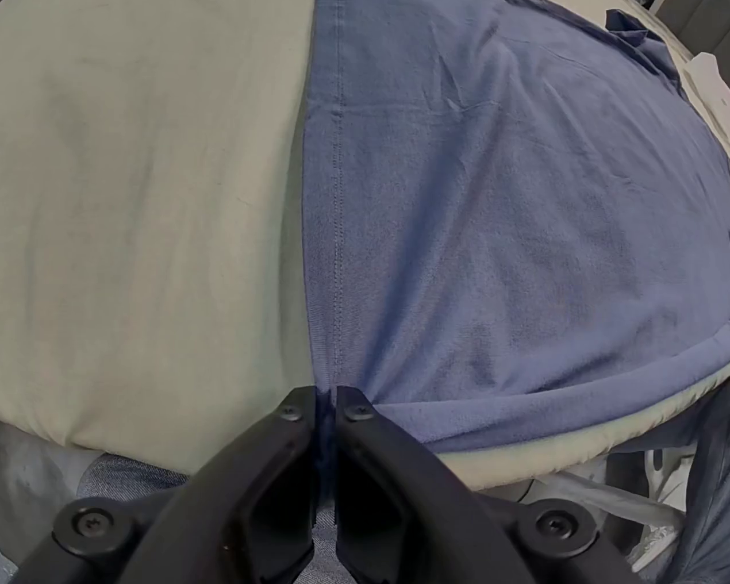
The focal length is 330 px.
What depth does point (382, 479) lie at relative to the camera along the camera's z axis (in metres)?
0.07

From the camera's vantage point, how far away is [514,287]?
168mm

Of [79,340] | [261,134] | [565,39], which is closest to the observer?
[79,340]

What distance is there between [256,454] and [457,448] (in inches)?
4.24

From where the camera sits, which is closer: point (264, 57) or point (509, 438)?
point (509, 438)

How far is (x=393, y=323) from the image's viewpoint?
0.15m

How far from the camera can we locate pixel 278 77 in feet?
0.57

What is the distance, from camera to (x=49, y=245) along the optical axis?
0.13 meters

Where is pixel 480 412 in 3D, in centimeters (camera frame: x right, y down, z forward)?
(5.7, 5.9, 14.8)

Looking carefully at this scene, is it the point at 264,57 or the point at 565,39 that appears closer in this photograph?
the point at 264,57

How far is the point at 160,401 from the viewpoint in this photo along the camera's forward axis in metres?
0.13

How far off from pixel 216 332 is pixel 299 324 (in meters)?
0.04

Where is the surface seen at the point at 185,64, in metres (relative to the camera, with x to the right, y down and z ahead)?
(-0.123, -0.158, 0.166)

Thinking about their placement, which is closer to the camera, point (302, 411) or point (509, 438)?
point (302, 411)

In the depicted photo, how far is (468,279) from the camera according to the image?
0.531 ft

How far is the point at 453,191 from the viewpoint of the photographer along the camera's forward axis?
168 mm

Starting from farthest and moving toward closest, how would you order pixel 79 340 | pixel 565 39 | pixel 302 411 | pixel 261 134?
1. pixel 565 39
2. pixel 261 134
3. pixel 79 340
4. pixel 302 411

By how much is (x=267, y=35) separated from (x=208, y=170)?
0.13 meters

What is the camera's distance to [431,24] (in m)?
0.20

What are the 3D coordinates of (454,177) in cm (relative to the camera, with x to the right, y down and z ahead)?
(5.1, -6.2, 17.0)

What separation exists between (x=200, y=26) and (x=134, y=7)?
0.381ft

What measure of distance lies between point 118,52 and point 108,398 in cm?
26.1

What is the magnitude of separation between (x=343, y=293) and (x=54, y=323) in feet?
0.50
